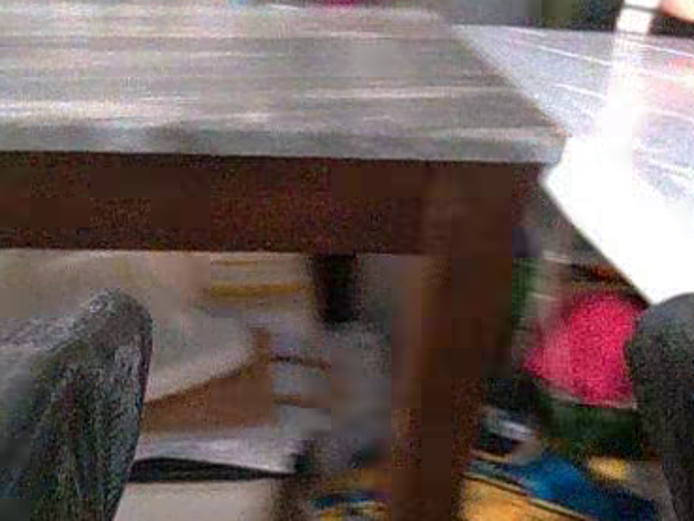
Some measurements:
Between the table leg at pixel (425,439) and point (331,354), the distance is 43.2 centimetres.
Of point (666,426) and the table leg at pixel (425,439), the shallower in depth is point (666,426).
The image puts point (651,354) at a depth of 9.7 centimetres.
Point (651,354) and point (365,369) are 92.1 centimetres apart.
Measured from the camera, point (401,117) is 44.9 centimetres away.
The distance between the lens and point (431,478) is 59.8 centimetres.
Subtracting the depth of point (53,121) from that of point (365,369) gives 60.4 centimetres.
